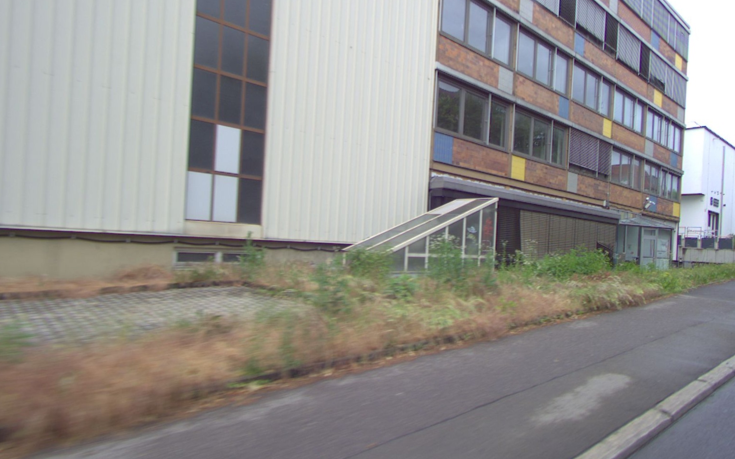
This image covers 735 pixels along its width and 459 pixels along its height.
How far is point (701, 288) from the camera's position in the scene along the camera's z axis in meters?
12.5

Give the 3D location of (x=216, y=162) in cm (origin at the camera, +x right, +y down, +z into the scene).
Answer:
(-366, -155, 1136)

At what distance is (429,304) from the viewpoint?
24.0 feet

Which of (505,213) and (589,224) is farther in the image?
(589,224)

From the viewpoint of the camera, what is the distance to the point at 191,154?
36.1ft

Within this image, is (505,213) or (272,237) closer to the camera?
(272,237)

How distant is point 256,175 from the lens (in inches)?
478

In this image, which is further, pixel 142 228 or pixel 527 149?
pixel 527 149

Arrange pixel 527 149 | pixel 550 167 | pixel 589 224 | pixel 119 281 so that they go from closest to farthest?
pixel 119 281 < pixel 550 167 < pixel 589 224 < pixel 527 149

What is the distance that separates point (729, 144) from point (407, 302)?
1902 inches

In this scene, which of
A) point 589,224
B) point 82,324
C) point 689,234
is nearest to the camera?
point 82,324

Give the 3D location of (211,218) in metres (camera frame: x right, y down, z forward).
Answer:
(-3.76, -0.26, 11.37)

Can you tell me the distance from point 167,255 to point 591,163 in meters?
24.1

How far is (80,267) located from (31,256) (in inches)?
33.9

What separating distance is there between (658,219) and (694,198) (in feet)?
47.1

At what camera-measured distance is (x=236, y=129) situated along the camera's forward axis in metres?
11.8

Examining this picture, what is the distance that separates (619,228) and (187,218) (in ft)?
75.5

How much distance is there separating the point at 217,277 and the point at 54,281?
10.2ft

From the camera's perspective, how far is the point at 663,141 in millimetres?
31433

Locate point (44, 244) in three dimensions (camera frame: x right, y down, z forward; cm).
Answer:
(-635, 27, 921)

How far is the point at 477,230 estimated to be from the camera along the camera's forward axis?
44.4ft

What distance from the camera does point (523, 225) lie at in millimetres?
19276

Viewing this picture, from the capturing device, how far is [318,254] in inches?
531
